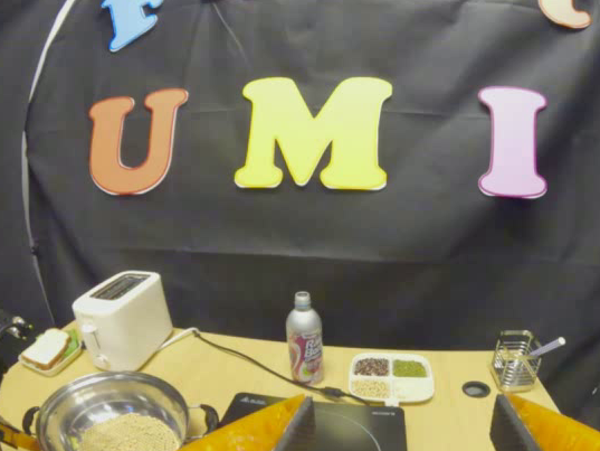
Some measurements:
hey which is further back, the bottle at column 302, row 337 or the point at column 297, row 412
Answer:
the bottle at column 302, row 337
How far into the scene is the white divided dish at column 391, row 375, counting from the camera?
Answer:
59.9 centimetres
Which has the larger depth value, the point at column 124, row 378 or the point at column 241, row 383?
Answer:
the point at column 241, row 383
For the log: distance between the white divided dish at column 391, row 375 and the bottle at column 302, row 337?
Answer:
19.0 centimetres
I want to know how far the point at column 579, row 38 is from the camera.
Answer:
56.9 centimetres
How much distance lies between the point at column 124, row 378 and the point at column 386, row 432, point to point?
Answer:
41.4 centimetres
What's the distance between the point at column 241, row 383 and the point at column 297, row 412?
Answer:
56.9 centimetres
